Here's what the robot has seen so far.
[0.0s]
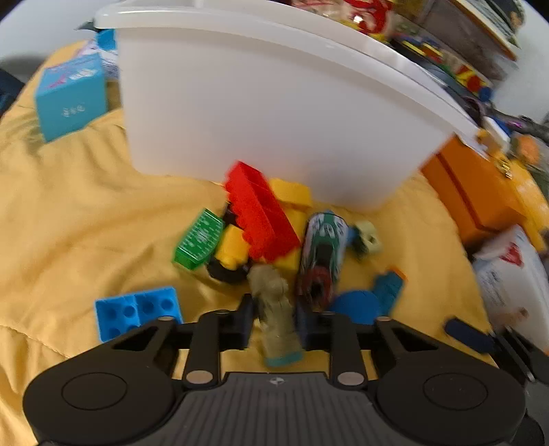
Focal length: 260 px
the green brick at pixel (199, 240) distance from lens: 0.155 m
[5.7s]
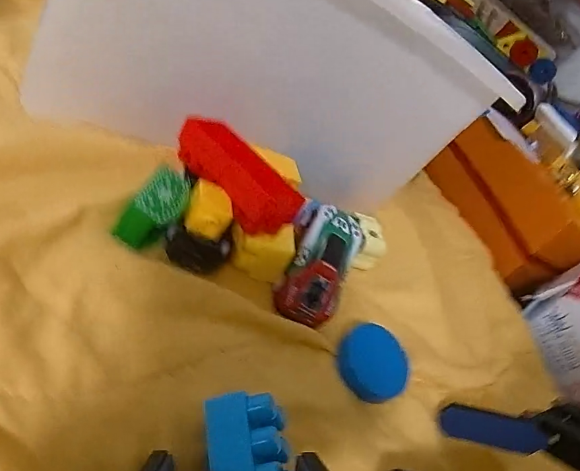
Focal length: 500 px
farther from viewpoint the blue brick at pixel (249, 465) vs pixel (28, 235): pixel (28, 235)
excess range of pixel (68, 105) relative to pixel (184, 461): 0.083 m
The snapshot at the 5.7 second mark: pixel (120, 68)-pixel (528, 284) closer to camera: pixel (120, 68)
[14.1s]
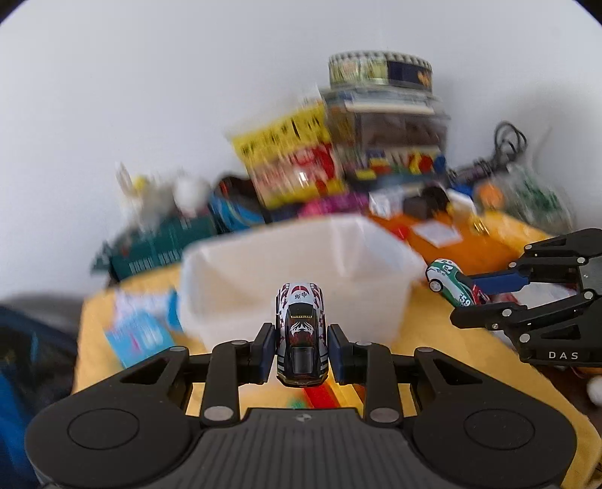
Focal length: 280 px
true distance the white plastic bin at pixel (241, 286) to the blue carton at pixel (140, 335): 0.172 m
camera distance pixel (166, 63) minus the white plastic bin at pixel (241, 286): 0.082 m
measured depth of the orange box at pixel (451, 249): 0.420 m
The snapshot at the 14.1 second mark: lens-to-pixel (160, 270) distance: 0.527 m
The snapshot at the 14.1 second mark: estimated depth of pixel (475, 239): 0.444 m
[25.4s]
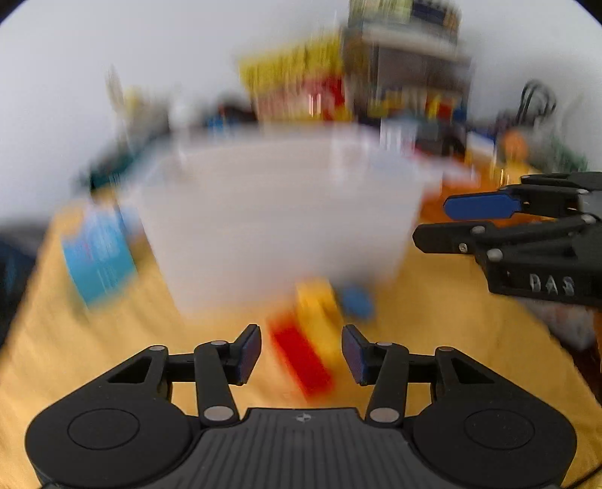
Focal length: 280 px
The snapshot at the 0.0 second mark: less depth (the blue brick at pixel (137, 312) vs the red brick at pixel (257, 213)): the blue brick
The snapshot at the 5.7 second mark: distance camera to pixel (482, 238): 0.447 m
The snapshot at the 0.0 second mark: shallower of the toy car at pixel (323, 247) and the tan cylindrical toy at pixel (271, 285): the tan cylindrical toy
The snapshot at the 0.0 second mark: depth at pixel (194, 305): 0.153 m
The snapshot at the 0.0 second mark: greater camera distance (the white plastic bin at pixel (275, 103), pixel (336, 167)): pixel (336, 167)
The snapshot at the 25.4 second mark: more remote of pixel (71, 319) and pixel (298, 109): pixel (298, 109)
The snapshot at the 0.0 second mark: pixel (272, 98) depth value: 0.137 m
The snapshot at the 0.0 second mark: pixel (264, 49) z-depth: 0.106 m
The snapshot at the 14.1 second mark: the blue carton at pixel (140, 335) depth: 0.343 m
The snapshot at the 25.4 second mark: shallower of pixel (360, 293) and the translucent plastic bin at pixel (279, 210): the translucent plastic bin at pixel (279, 210)
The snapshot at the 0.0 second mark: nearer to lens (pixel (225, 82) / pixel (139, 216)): pixel (225, 82)
